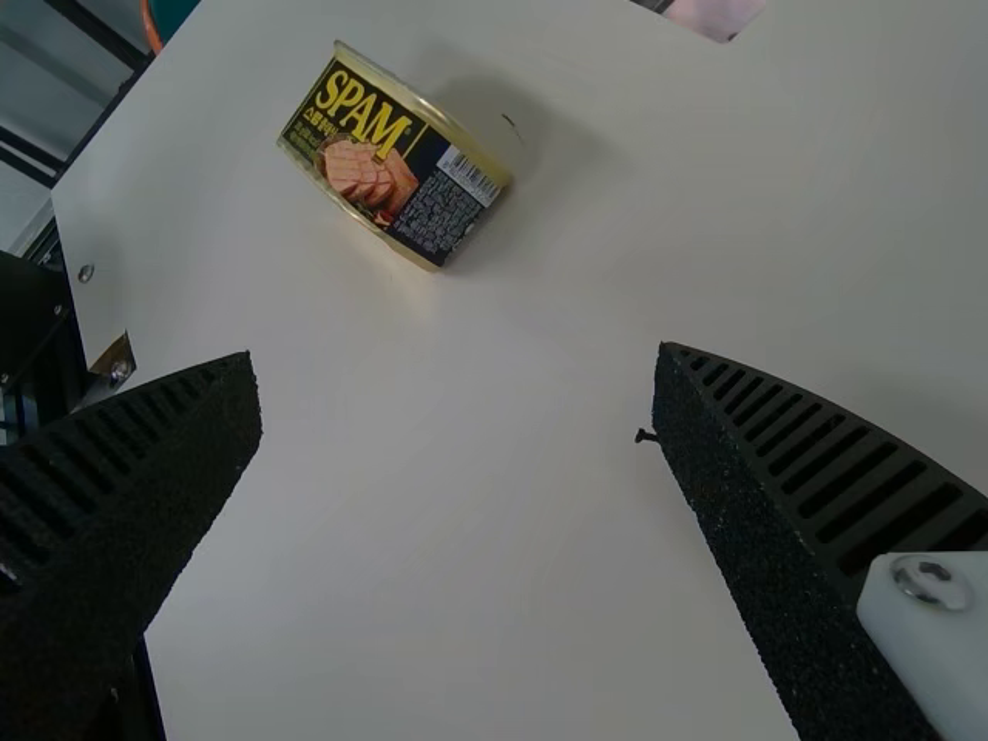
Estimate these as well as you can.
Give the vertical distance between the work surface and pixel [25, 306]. 0.7 in
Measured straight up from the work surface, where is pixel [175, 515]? 5.2 in
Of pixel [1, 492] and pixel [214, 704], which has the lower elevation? pixel [214, 704]
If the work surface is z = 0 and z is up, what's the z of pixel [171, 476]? 5.3 in
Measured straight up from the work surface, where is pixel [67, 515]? 5.9 in
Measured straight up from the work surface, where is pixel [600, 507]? 0.0 in
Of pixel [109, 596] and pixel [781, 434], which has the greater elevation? pixel [109, 596]
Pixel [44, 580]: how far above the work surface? 6.1 in
